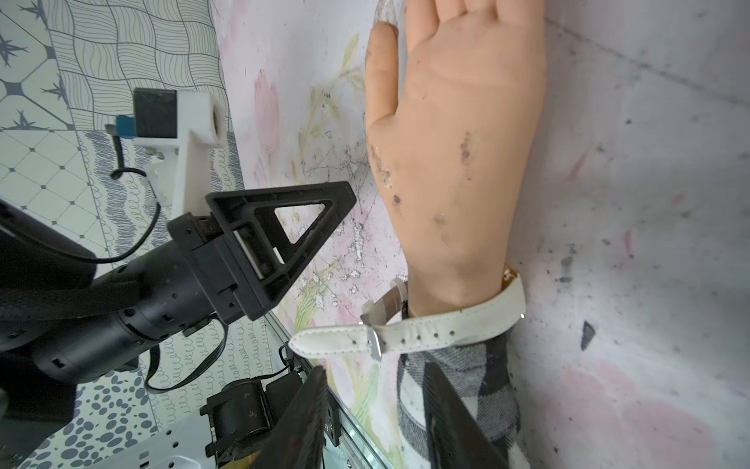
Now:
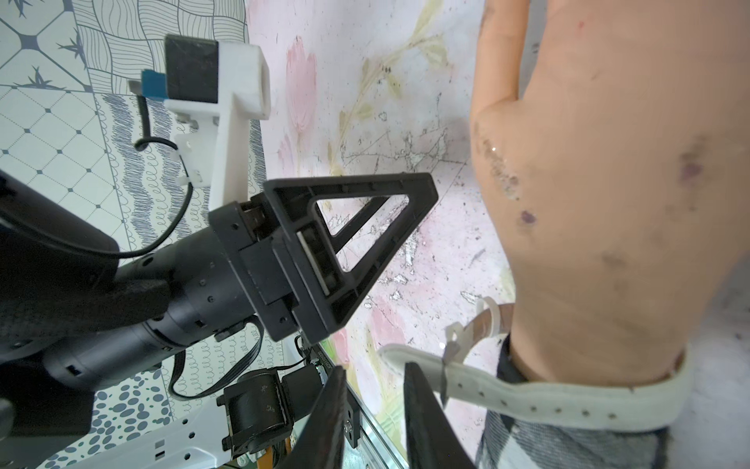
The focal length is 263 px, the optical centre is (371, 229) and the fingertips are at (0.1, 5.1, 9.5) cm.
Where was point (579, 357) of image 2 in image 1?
[435, 296]
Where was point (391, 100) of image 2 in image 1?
[332, 120]
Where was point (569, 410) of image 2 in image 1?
[425, 335]
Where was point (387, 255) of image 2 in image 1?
[314, 247]
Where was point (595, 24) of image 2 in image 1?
[424, 62]
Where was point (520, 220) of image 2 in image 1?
[393, 202]
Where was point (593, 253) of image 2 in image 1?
[429, 217]
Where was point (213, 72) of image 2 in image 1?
[173, 114]
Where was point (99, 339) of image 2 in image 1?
[81, 335]
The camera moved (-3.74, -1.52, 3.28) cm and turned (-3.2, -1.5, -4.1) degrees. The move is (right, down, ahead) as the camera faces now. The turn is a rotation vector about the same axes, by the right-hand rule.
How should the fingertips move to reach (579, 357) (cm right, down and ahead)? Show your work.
In image 1: (435, 296)
Lens distortion: small
Corrected for the turn = (435, 296) rotated by (3.2, 1.5, 4.1) degrees = (437, 286)
Parallax in x = 437 - 579 = -142 px
Pixels from centre = 437 - 371 = 66 px
Depth = (focal length × move right - pixels from centre × move ahead) / parallax = (263 × (-3.74) - 66 × 3.28) / (-142) = (-983.62 - 216.48) / (-142) = -1200.1 / (-142) = 8.5 cm
Right of the camera ≈ 6.7 cm
Down from the camera ≈ 3.8 cm
Offset = (right, down, depth) - fingertips = (6.7, 3.8, 8.5) - (0.1, 5.1, 9.5) = (6.6, -1.3, -1.0) cm
Between the fingers? no
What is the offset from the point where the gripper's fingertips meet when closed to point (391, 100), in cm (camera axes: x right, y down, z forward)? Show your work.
In image 1: (332, 120)
Lens distortion: small
Corrected for the turn = (332, 120) rotated by (3.2, 1.5, 4.1) degrees = (347, 100)
Parallax in x = 347 - 391 = -44 px
Pixels from centre = 347 - 371 = -24 px
Depth = (focal length × move right - pixels from centre × move ahead) / parallax = (263 × (-3.74) - (-24) × 3.28) / (-44) = (-983.62 - (-78.72)) / (-44) = -904.9 / (-44) = 20.6 cm
Right of the camera ≈ 1.6 cm
Down from the camera ≈ -9.4 cm
Offset = (right, down, depth) - fingertips = (1.6, -9.4, 20.6) - (0.1, 5.1, 9.5) = (1.5, -14.5, 11.1) cm
Between the fingers? no
